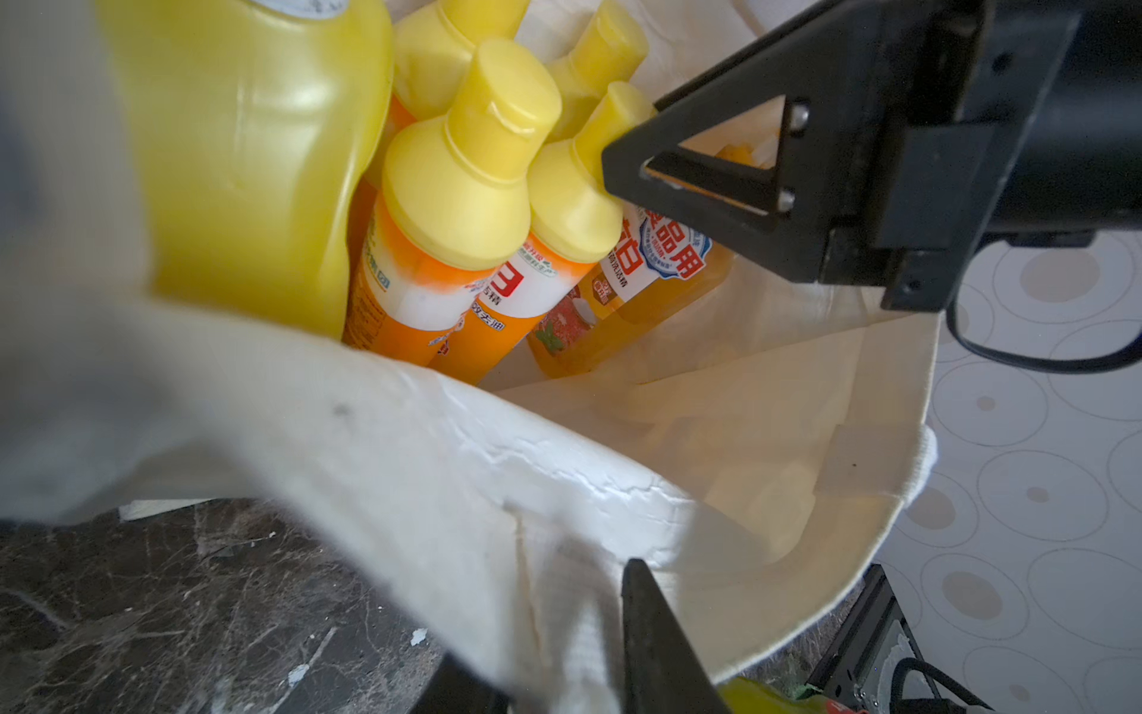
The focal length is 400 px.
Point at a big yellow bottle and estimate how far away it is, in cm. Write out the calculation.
Position in the image: (449, 224)
Edge pixels: (381, 181), (530, 219)
Size in the image = sqrt((530 - 381)^2 + (219 - 181)^2) = 154 px
True size ≈ 5.0 cm
Depth = focal length * true size / size in the image = 400 * 5.0 / 154 = 13.0 cm
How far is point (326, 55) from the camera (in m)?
0.098
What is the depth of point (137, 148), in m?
0.086
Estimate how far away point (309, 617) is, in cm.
22.6
